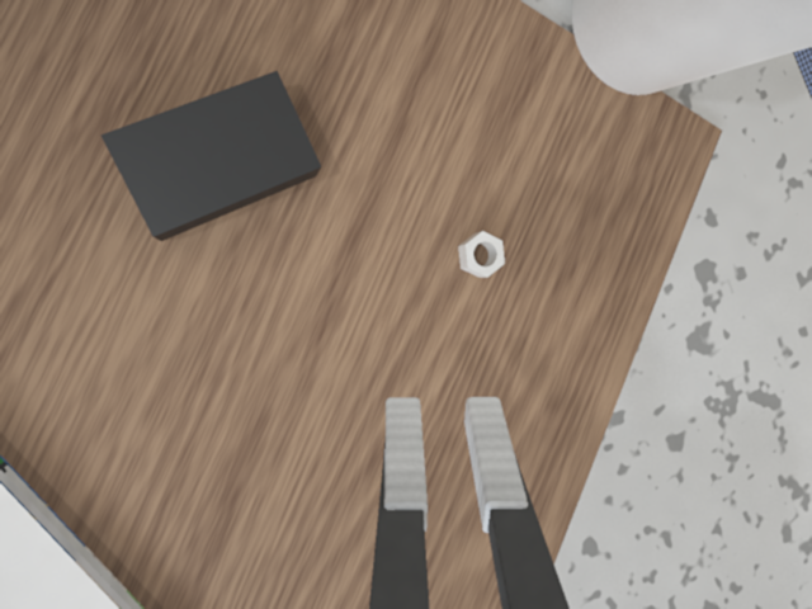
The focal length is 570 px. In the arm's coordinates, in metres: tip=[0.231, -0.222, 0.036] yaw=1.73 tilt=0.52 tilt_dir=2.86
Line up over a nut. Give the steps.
Nut: at (492, 250)
Where the gripper would land: (368, 363)
Error right in the picture ≈ 0.040 m
Error up in the picture ≈ 0.036 m
Picture right, in the arm's axes = (cos(yaw), sin(yaw)) = (cos(1.73), sin(1.73)) = (-0.159, 0.987)
Picture up, in the arm's axes = (-sin(yaw), cos(yaw)) = (-0.987, -0.159)
Move = error right · picture right + error up · picture up = 0.040 · (-0.159, 0.987) + 0.036 · (-0.987, -0.159) = (-0.042, 0.034) m
Goal = tip + move = (0.231, -0.222) + (-0.042, 0.034) = (0.189, -0.188) m
Length of the move = √((-0.042)² + 0.034²) = 0.054 m
Lined up to begin with (within 0.02 m)? 0.054 ≥ 0.02, so no
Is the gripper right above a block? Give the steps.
Block: at (213, 155)
Where the gripper would land: (368, 363)
Error right in the picture ≈ -0.046 m
Error up in the picture ≈ 0.060 m
Picture right, in the arm's axes = (cos(yaw), sin(yaw)) = (cos(1.73), sin(1.73)) = (-0.159, 0.987)
Picture up, in the arm's axes = (-sin(yaw), cos(yaw)) = (-0.987, -0.159)
Move = error right · picture right + error up · picture up = -0.046 · (-0.159, 0.987) + 0.060 · (-0.987, -0.159) = (-0.052, -0.055) m
Goal = tip + move = (0.231, -0.222) + (-0.052, -0.055) = (0.179, -0.277) m
Length of the move = √((-0.052)² + (-0.055)²) = 0.076 m
Lined up (within 0.02 m)? 0.076 ≥ 0.02, so no
